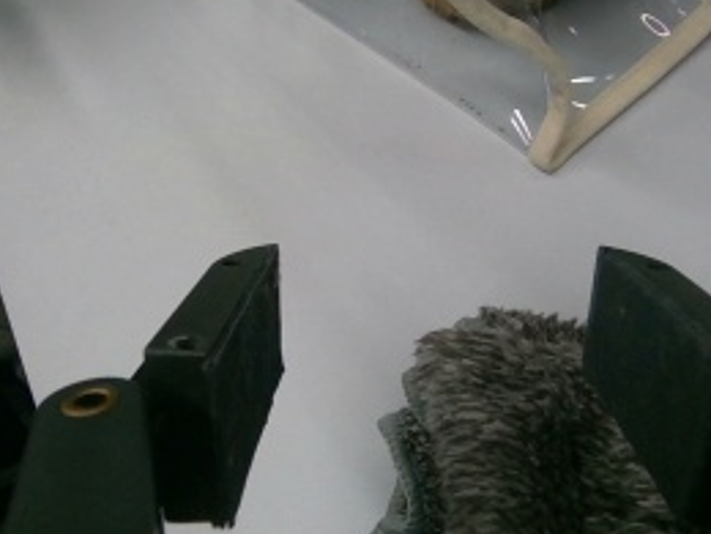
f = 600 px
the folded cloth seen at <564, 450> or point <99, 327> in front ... folded cloth seen at <564, 450>
